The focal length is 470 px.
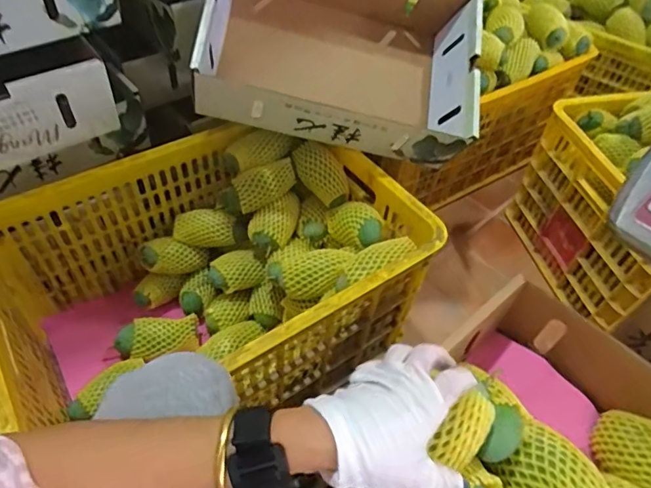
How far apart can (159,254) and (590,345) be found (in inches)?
26.96

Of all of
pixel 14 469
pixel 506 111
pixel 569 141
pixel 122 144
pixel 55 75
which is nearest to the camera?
pixel 14 469

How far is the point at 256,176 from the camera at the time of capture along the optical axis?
0.795 m

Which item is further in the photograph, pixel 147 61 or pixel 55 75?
pixel 147 61

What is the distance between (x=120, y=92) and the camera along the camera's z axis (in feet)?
2.586

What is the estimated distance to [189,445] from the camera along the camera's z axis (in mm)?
283

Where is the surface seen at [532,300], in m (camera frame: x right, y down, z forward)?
(0.233, 0.064, 0.536)

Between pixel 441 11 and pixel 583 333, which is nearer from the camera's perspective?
pixel 583 333

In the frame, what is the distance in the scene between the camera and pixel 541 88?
109.7 centimetres

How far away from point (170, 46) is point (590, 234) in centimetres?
86.4

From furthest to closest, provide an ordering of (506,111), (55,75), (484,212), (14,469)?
(484,212), (506,111), (55,75), (14,469)

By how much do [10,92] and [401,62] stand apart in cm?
63.1

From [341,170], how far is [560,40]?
646 mm

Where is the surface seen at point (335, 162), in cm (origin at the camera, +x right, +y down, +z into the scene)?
(1.6, -14.0, 80.9)

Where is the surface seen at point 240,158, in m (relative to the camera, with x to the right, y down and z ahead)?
(-0.154, -0.154, 0.835)

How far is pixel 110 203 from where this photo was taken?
77.7 cm

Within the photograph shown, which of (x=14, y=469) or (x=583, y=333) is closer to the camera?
(x=14, y=469)

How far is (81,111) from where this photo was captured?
2.167 ft

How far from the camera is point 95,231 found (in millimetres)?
781

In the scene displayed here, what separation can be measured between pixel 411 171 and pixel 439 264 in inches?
8.98

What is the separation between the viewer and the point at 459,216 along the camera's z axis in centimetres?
117.8

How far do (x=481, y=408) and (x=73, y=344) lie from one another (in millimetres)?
758

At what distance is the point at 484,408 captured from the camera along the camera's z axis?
0.386 m
